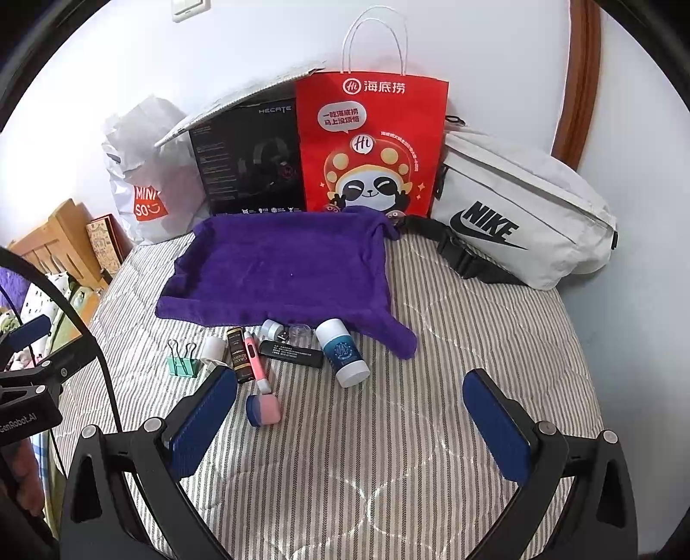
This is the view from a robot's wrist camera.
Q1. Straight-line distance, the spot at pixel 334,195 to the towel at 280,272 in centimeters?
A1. 16.3 cm

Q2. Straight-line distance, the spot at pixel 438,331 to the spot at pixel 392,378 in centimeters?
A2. 9.1 cm

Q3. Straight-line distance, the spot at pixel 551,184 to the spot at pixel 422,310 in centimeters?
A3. 27.0 cm

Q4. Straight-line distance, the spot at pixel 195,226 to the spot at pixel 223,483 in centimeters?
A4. 44.8 cm

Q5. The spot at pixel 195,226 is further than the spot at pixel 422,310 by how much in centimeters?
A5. 9.3 cm

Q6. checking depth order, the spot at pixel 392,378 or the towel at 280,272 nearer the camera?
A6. The spot at pixel 392,378

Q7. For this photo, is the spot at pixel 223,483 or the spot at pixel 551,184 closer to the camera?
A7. The spot at pixel 223,483

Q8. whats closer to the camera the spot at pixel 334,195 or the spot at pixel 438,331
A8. The spot at pixel 438,331

